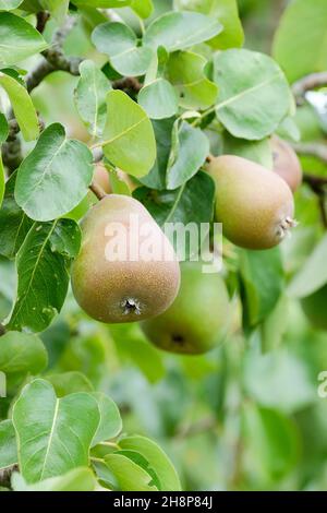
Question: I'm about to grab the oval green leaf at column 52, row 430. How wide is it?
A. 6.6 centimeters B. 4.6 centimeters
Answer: B

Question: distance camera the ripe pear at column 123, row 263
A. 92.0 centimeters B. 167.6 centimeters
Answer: A

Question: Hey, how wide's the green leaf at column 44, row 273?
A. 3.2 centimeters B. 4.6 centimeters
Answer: A

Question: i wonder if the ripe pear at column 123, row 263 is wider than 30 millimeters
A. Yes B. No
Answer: A

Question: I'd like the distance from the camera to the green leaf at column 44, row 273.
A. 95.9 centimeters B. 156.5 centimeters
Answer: A

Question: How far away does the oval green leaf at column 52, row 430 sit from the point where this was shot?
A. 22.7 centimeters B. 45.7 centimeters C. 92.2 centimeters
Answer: C

